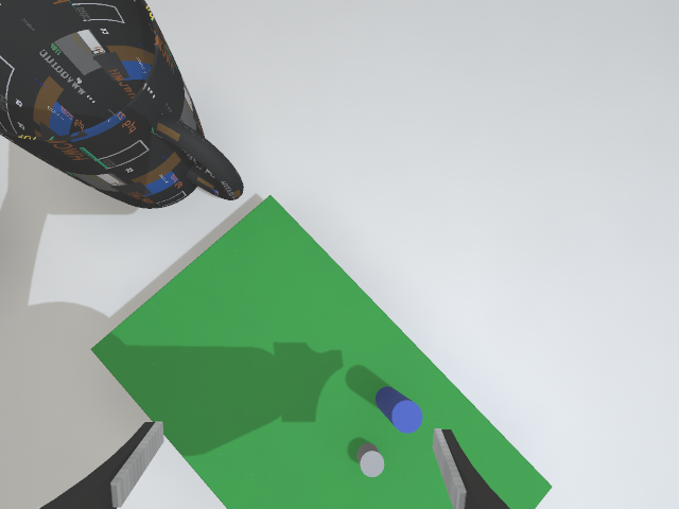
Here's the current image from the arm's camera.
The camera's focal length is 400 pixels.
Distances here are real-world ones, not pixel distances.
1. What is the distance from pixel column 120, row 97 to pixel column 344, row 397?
22.1 cm
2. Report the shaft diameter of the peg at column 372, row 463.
1.1 cm
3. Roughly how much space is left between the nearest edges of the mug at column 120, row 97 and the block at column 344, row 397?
1.0 cm
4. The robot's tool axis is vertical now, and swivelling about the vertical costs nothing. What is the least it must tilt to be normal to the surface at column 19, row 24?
89 degrees
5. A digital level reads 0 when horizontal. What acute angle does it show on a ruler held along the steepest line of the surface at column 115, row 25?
88 degrees
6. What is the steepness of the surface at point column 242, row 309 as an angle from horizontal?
0 degrees
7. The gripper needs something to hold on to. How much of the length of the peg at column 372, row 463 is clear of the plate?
1.4 cm
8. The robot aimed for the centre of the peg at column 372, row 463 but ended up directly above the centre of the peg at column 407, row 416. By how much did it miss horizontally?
2.8 cm
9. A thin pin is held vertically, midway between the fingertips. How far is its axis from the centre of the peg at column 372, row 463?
4.3 cm
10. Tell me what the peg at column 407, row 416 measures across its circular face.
1.3 cm
